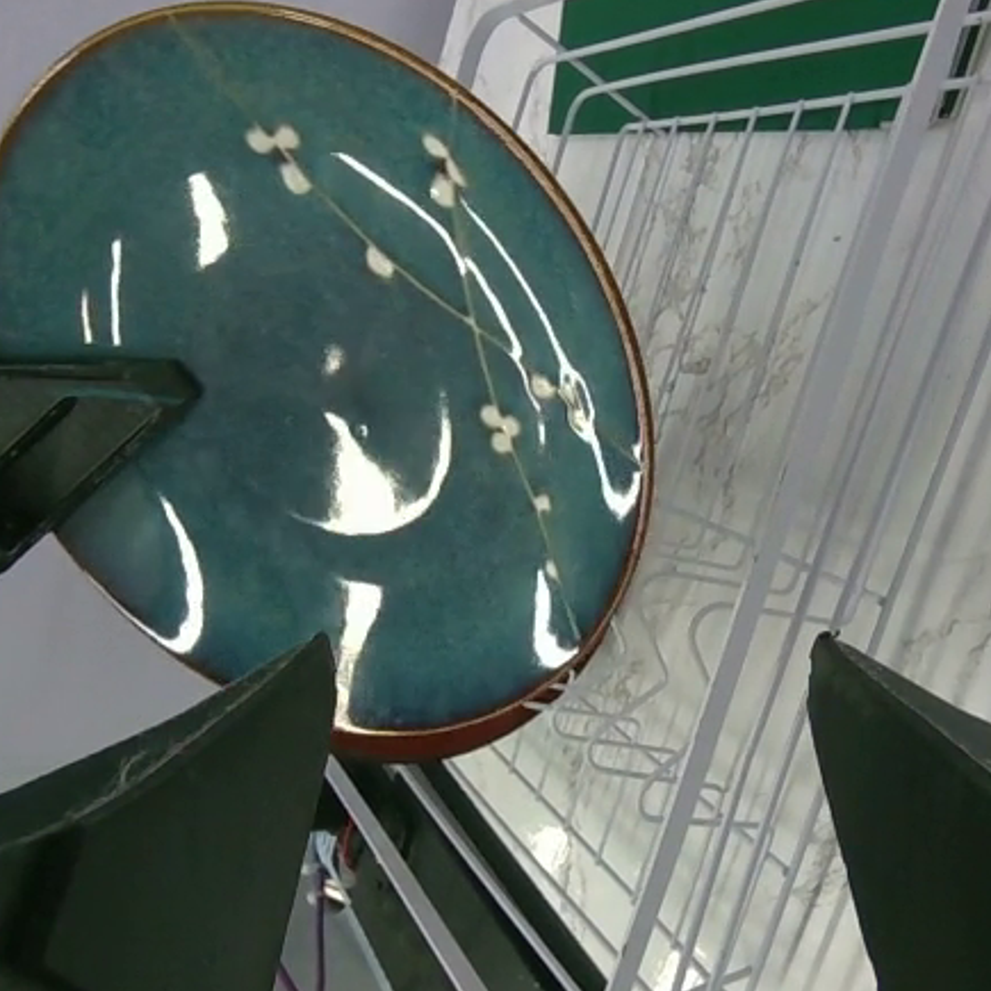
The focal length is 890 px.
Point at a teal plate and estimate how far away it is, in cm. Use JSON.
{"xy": [313, 354], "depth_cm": 26.5}
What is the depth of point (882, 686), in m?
0.117
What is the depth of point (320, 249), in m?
0.247
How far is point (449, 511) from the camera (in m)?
0.267
